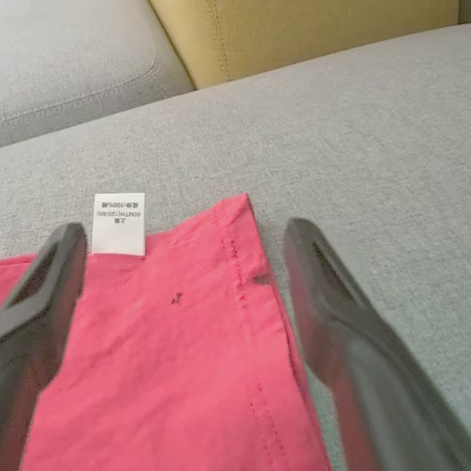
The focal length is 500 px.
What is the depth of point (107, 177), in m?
0.321
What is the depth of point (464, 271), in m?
0.201
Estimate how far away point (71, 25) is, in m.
0.749
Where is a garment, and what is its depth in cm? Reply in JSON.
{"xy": [175, 435], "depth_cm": 17.0}
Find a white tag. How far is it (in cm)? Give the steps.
Position in the image: (118, 206)
Edges: (118, 194), (118, 253)
Apparent size = 253 - 194 = 59 px
Physical size: about 3.0 cm
Distance from the camera = focal length * physical size / apparent size = 500 * 3.0 / 59 = 25.4 cm
